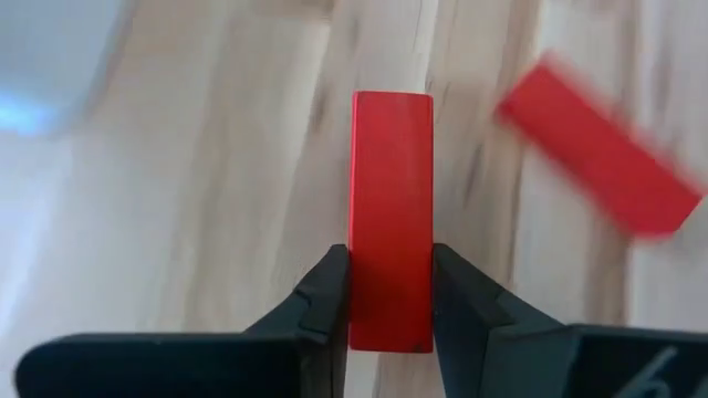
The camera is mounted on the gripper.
Grasp planning: width of the red block at (392, 121)?
Answer: 23mm
How long is the red block at (392, 121) please?
Answer: 74mm
